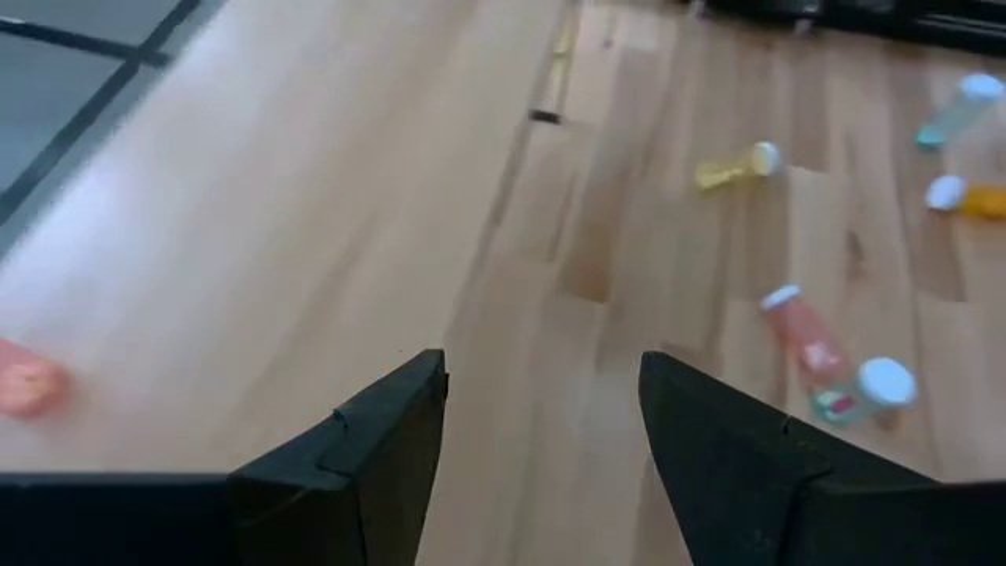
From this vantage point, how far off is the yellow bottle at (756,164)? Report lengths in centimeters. 43.2 centimeters.
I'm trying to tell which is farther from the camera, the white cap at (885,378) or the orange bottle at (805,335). The orange bottle.
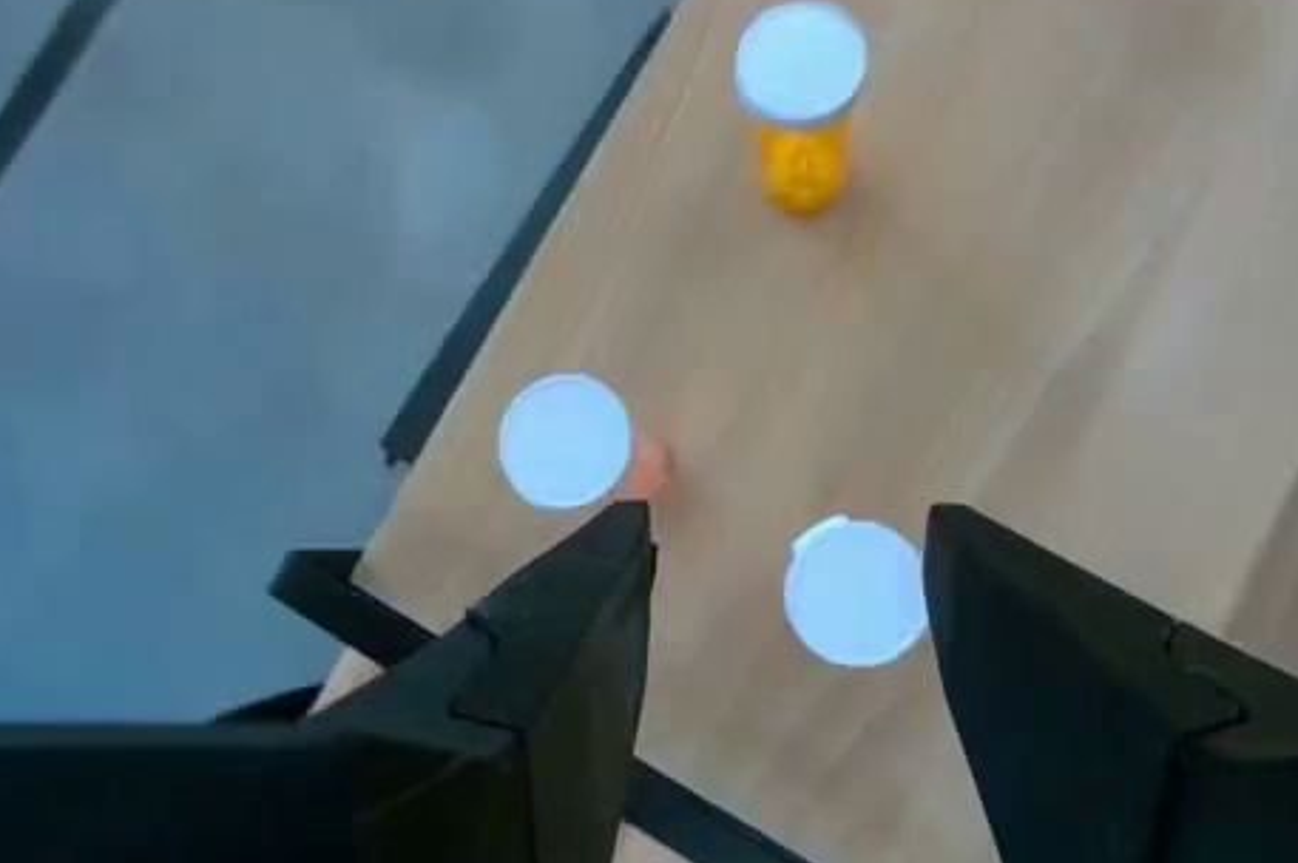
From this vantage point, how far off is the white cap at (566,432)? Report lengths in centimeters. 17.5 centimeters.
